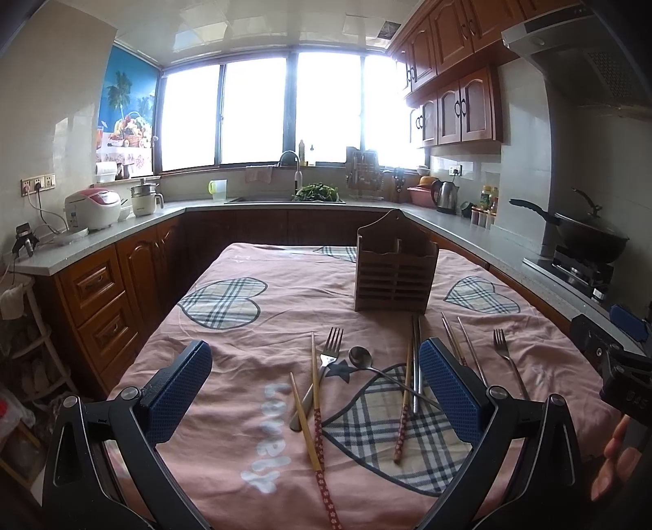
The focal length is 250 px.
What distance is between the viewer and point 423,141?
159.9 cm

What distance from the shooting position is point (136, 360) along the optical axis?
0.282 meters

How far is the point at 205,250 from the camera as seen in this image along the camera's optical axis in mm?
1600

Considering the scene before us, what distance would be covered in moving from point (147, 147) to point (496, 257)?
8.804 ft

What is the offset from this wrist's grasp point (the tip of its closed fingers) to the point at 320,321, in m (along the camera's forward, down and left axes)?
(0.290, 0.057, -0.012)

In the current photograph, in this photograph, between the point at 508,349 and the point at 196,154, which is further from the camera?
the point at 196,154

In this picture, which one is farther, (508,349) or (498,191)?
(498,191)

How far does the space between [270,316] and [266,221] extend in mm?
1206

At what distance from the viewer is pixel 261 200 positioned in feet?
6.318

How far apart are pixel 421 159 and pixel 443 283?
6.384 feet

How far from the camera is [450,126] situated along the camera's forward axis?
47.95 inches

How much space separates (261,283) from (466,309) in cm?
45.0

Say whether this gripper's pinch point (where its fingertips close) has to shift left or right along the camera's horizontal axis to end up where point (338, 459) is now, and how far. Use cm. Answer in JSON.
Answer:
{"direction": "right", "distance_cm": 2.4}

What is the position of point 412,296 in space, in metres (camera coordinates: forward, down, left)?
(0.437, 0.053, -0.182)

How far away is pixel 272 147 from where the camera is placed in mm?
2070

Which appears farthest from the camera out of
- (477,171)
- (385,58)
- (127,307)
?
(385,58)

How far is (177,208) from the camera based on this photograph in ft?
4.936

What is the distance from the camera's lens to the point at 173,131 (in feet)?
6.355

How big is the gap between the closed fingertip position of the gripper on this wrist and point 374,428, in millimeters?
177

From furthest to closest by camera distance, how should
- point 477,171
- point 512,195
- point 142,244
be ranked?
point 477,171 → point 142,244 → point 512,195

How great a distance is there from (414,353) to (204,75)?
8.958ft

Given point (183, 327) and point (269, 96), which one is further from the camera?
point (269, 96)

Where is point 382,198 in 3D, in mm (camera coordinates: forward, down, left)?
(1881, -541, -537)

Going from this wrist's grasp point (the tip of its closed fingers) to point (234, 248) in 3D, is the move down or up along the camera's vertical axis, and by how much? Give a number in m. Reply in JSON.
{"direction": "up", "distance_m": 0.094}

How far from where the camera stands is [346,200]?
176.6cm

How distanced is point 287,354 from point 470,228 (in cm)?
111.7

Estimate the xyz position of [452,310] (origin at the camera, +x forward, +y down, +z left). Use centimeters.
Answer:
(45.1, 8.7, -28.1)
